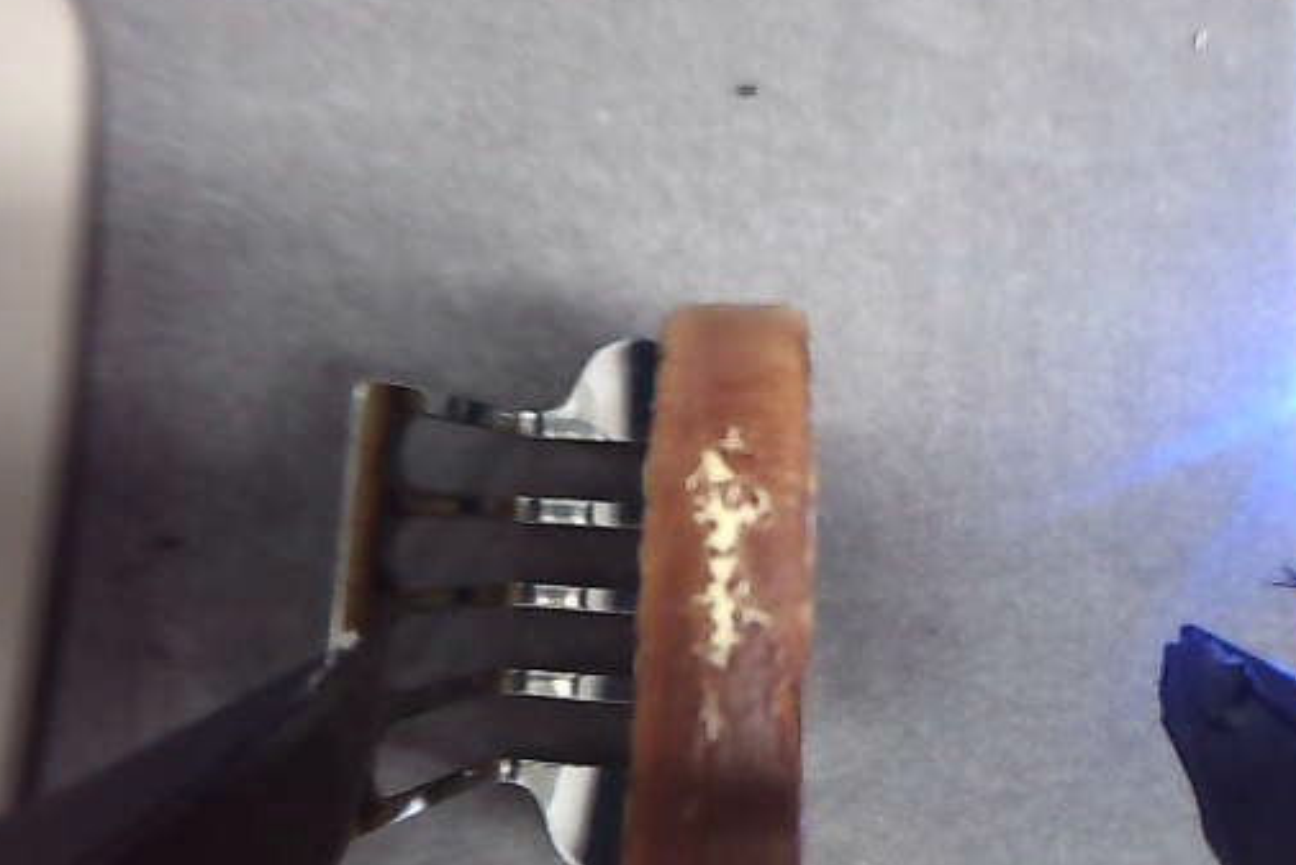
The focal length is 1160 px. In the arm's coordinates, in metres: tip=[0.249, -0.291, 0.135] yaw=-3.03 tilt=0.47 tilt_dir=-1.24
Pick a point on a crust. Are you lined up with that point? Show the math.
Crust: pixel (722, 668)
Going straight down, the gripper lands at: (778, 670)
Gap right in the picture ≈ -0.003 m
Gap up in the picture ≈ 0.002 m
Picture right, in the arm's axes = (cos(yaw), sin(yaw)) = (cos(-3.03), sin(-3.03)) = (-0.994, -0.111)
Picture up, in the arm's axes = (-sin(yaw), cos(yaw)) = (0.111, -0.994)
Move = gap right · picture right + gap up · picture up = -0.003 · (-0.994, -0.111) + 0.002 · (0.111, -0.994) = (0.003, -0.002) m
Target = tip + move = (0.249, -0.291) + (0.003, -0.002) = (0.252, -0.293) m
Length of the move = √(0.003² + (-0.002)²) = 0.004 m
Lined up (within 0.02 m)? 0.004 < 0.02, so yes
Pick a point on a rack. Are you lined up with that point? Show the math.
Rack: pixel (491, 591)
Going straight down, the gripper lands at: (778, 670)
Gap right in the picture ≈ -0.078 m
Gap up in the picture ≈ 0.006 m
Picture right, in the arm's axes = (cos(yaw), sin(yaw)) = (cos(-3.03), sin(-3.03)) = (-0.994, -0.111)
Picture up, in the arm's axes = (-sin(yaw), cos(yaw)) = (0.111, -0.994)
Move = gap right · picture right + gap up · picture up = -0.078 · (-0.994, -0.111) + 0.006 · (0.111, -0.994) = (0.078, 0.003) m
Target = tip + move = (0.249, -0.291) + (0.078, 0.003) = (0.327, -0.288) m
Length of the move = √(0.078² + 0.003²) = 0.078 m
Lined up (within 0.02 m)? 0.078 ≥ 0.02, so no
